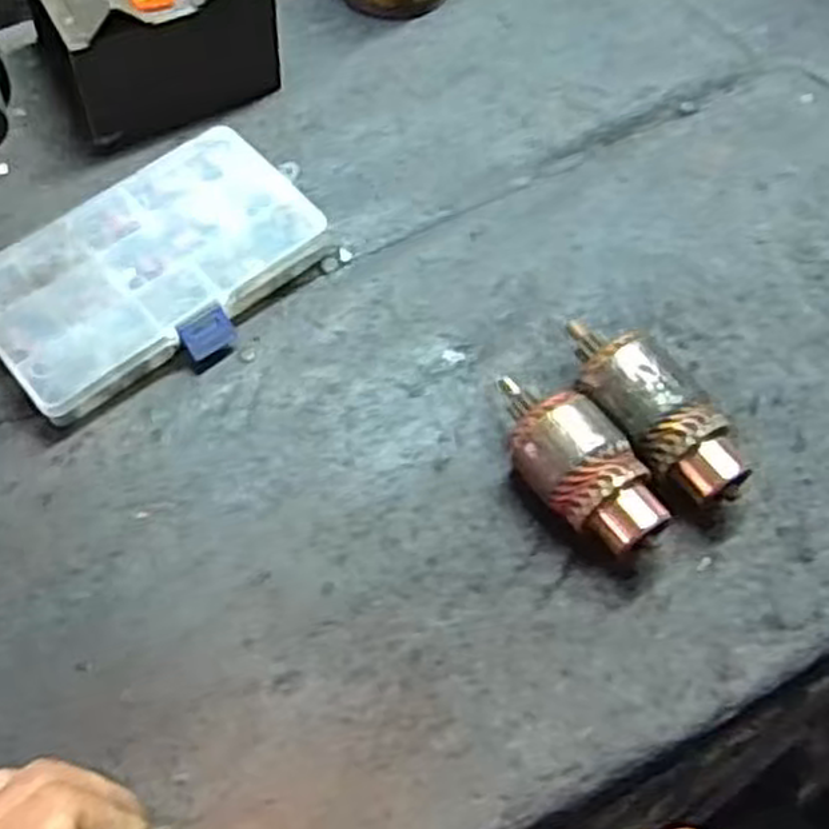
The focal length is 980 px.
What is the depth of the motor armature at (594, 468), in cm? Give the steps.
Edge pixels: (498, 380), (654, 535)
True size ≈ 9.7 cm
Size in the image = √((654 − 498)² + (535 − 380)²) = 220 px
Depth = focal length × true size / size in the image = 980 × 9.7 / 220 = 43.2 cm
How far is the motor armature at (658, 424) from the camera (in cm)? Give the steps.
Edge pixels: (578, 322), (727, 499)
True size ≈ 10.5 cm
Size in the image = √((727 − 578)² + (499 − 322)²) = 231 px
Depth = focal length × true size / size in the image = 980 × 10.5 / 231 = 44.5 cm
